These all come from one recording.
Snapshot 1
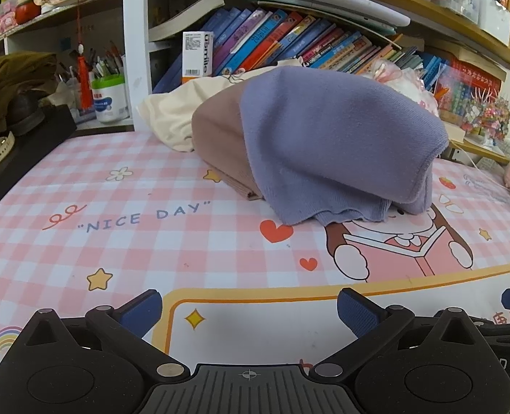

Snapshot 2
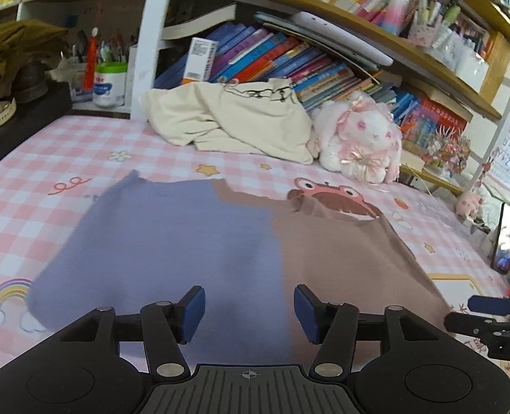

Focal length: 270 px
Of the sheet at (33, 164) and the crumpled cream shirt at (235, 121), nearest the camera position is the sheet.
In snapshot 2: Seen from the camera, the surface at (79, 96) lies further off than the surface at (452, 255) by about 11 cm.
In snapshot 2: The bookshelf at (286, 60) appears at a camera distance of 53 cm.
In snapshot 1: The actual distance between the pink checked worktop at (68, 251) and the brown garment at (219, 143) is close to 21 cm.
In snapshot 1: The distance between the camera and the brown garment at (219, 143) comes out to 31 cm.
